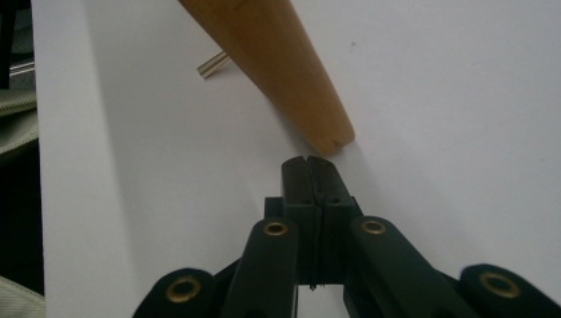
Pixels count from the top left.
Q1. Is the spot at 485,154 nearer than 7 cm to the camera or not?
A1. no

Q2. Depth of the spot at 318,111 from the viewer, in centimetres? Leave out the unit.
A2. 12.0

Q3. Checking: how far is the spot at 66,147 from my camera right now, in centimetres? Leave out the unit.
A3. 16.1

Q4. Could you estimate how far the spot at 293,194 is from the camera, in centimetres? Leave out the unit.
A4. 8.1

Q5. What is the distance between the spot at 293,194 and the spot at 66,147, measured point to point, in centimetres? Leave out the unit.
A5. 14.7

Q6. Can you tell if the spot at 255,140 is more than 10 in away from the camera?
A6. no

